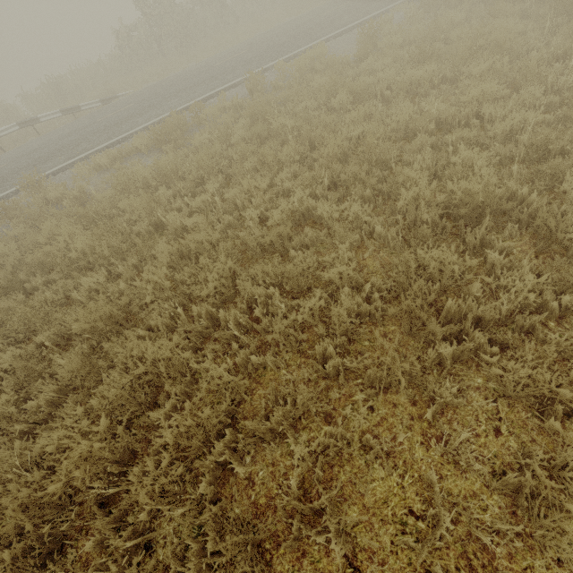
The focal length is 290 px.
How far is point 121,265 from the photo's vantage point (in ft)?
16.7

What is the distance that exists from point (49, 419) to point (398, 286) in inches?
183

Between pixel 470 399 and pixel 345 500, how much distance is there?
142 centimetres

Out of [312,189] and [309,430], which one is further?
[312,189]

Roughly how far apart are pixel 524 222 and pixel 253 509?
172 inches

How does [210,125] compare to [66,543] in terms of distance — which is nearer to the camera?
[66,543]

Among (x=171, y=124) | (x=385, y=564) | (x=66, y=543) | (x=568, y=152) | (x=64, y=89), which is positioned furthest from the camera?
(x=64, y=89)

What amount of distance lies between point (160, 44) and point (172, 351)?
22811 millimetres

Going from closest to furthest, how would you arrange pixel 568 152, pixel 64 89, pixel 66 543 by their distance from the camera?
pixel 66 543
pixel 568 152
pixel 64 89

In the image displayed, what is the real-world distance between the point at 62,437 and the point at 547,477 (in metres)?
4.32

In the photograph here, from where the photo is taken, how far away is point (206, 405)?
3.27 metres

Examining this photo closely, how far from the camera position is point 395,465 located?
2.45 meters

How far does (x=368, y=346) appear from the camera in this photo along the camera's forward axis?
10.4 ft

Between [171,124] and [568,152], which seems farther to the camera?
[171,124]

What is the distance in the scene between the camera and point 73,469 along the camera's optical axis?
2580 mm

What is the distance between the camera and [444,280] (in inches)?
125

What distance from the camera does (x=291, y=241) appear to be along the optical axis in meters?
4.23

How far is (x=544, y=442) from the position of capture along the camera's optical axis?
81.4 inches

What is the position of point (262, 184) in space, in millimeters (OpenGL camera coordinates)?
(-411, 1762, -4969)

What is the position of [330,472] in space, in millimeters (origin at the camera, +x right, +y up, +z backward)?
(393, -1648, -2541)

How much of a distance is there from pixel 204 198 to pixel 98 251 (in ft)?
7.01

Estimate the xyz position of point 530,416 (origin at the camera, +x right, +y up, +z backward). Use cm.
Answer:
(205, -109, -241)

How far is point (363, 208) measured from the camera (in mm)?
4211
